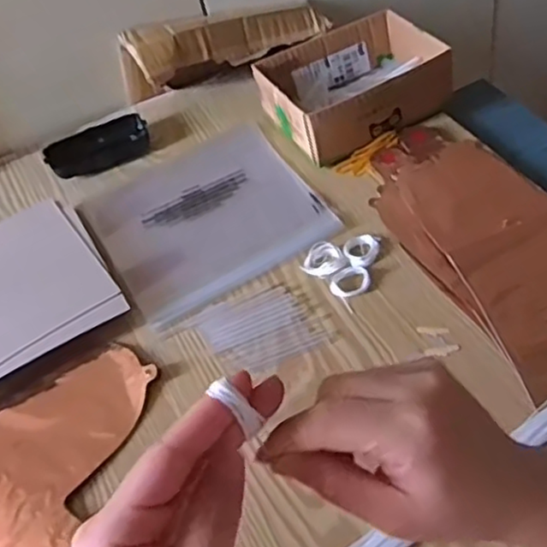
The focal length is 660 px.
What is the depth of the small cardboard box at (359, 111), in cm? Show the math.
Edge pixels: (274, 123), (449, 47)
Real size ≈ 21.0 cm
Size in the image = sqrt((449 - 274)^2 + (123 - 47)^2) = 191 px
Distance = focal length * real size / size in the image = 660 * 21.0 / 191 = 72.6 cm
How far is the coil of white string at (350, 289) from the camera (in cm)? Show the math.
Edge pixels: (335, 296), (368, 268)
Real size ≈ 3.9 cm
Size in the image = sqrt((368 - 335)^2 + (296 - 268)^2) = 43 px
Distance = focal length * real size / size in the image = 660 * 3.9 / 43 = 59.9 cm
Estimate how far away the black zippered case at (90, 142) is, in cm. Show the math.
Edge pixels: (48, 165), (148, 129)
Real size ≈ 11.7 cm
Size in the image = sqrt((148 - 48)^2 + (165 - 129)^2) = 106 px
Distance = focal length * real size / size in the image = 660 * 11.7 / 106 = 72.8 cm
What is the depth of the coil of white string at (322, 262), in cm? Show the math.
Edge pixels: (311, 247), (346, 267)
Real size ≈ 3.7 cm
Size in the image = sqrt((346 - 311)^2 + (267 - 247)^2) = 40 px
Distance = focal length * real size / size in the image = 660 * 3.7 / 40 = 61.0 cm
